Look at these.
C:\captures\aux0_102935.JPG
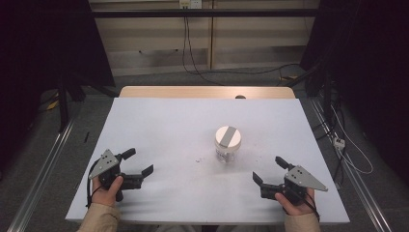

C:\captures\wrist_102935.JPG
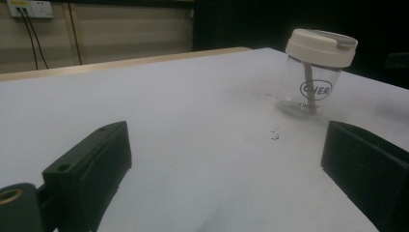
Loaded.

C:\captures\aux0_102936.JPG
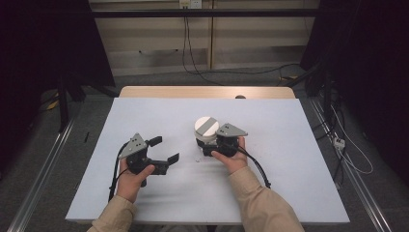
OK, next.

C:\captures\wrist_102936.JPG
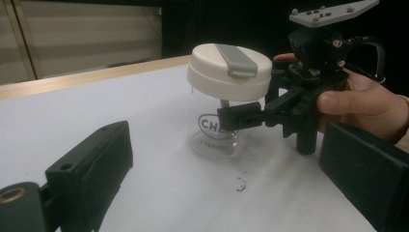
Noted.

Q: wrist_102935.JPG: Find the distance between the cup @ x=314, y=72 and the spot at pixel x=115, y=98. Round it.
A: roughly 28 centimeters
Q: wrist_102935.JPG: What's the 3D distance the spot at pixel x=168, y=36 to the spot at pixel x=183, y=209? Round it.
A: roughly 184 centimeters
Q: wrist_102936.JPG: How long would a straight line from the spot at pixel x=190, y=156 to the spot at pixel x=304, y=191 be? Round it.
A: roughly 13 centimeters
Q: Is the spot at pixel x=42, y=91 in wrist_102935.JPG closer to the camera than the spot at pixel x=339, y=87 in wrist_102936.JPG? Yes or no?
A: no
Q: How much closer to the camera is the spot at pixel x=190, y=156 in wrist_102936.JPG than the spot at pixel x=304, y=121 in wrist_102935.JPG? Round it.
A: 7 centimeters
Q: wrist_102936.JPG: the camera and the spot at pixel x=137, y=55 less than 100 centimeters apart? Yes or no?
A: no
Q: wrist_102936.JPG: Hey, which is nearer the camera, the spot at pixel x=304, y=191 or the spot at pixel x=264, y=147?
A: the spot at pixel x=304, y=191
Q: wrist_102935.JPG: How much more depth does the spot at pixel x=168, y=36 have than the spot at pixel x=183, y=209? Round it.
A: roughly 165 centimeters
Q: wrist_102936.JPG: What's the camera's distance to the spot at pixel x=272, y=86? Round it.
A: roughly 24 centimeters
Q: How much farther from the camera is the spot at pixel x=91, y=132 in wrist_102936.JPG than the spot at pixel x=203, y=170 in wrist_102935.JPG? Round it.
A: 6 centimeters
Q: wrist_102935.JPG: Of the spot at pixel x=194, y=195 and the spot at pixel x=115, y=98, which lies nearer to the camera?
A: the spot at pixel x=194, y=195
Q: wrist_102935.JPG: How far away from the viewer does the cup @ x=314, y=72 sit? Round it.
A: roughly 28 centimeters
